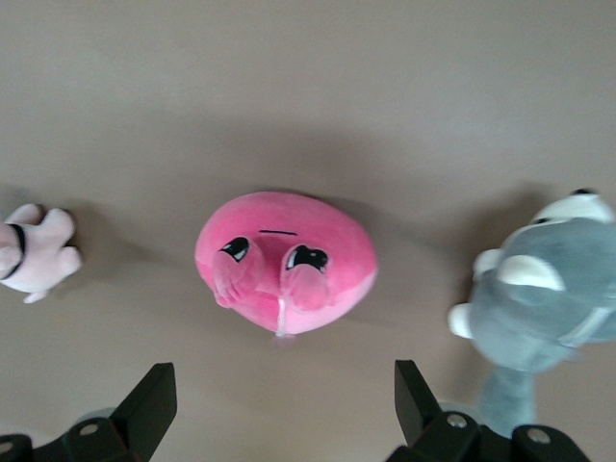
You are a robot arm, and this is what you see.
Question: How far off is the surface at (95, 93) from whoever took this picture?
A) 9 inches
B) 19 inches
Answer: B

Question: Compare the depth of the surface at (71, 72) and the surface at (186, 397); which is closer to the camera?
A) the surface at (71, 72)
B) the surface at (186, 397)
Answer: A

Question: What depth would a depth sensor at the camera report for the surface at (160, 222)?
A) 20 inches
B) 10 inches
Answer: A

